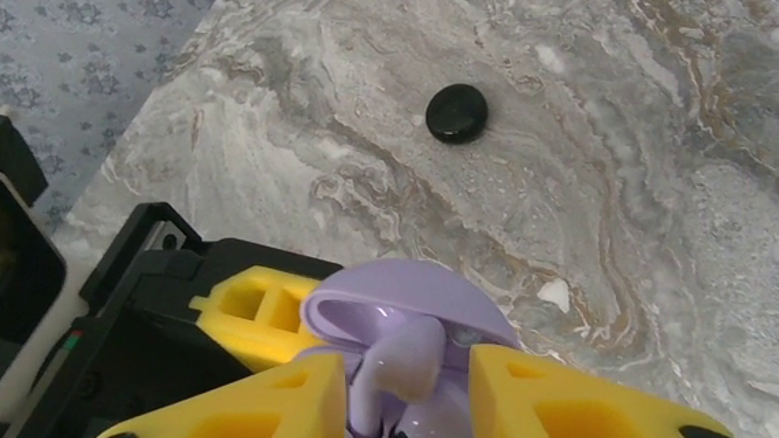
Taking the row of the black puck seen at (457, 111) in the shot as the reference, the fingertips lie below it.
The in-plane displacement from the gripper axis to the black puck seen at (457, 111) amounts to 4.4 cm right and 6.1 cm down.
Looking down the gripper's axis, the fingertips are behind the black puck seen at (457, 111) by 31.6 cm.
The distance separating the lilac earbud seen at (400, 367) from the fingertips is 0.4 cm.
